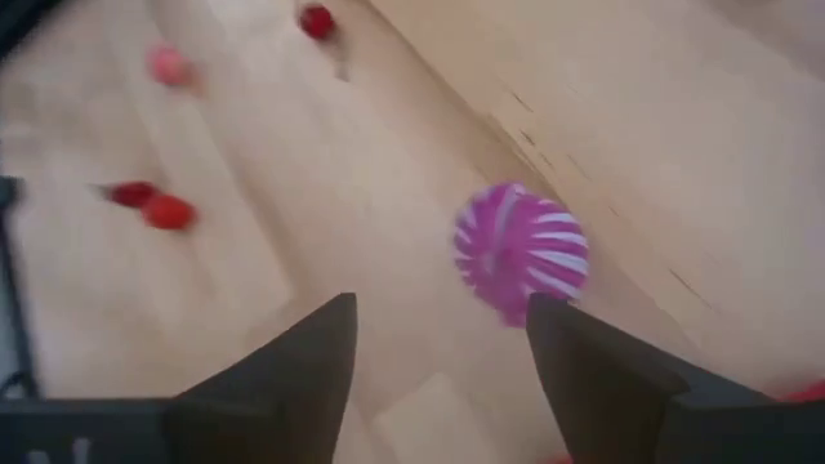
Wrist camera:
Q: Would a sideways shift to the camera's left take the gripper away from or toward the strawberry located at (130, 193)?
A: toward
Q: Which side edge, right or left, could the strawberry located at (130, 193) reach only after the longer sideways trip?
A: right
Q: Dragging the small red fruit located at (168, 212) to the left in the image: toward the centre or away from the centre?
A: away from the centre
